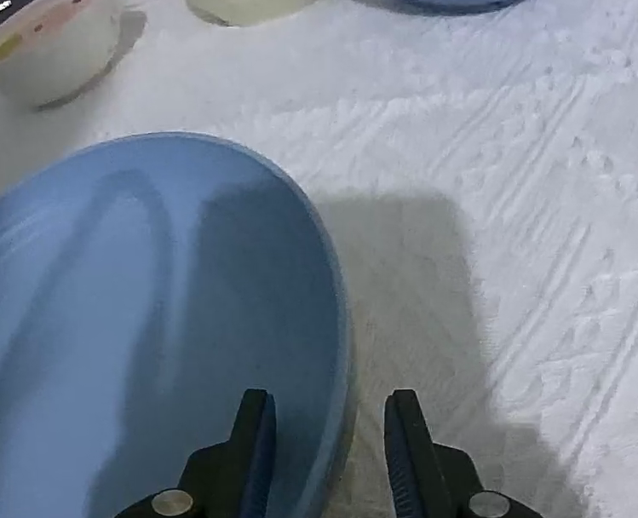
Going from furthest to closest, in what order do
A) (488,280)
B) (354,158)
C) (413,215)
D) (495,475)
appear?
(354,158)
(413,215)
(488,280)
(495,475)

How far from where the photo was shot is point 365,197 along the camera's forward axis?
19.5 cm

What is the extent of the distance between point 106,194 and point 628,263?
7.18 inches

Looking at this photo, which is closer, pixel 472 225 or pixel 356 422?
pixel 356 422

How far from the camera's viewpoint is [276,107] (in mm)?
246

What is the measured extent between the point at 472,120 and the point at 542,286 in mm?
85

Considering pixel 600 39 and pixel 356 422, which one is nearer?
pixel 356 422

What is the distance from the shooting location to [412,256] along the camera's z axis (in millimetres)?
173

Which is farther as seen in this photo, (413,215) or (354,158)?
(354,158)

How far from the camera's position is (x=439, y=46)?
24.7cm

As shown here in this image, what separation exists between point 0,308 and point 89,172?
0.064m

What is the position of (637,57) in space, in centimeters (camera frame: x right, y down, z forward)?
(15.4, -9.9, 20.7)

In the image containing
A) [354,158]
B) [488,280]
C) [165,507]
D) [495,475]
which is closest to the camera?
[165,507]

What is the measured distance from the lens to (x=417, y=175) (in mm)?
195

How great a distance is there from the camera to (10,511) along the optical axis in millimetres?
136

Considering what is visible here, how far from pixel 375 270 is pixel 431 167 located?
51 millimetres

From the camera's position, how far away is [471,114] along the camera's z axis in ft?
0.685

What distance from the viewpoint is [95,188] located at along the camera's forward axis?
7.16 inches

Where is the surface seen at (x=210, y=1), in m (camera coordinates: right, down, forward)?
(-0.069, -0.163, 0.299)

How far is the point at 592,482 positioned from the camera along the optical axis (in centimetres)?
11.3

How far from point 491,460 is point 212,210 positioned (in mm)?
112

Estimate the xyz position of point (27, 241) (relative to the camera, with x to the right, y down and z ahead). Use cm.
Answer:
(-11.4, -0.7, 18.3)

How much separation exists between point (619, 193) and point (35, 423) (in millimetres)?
219
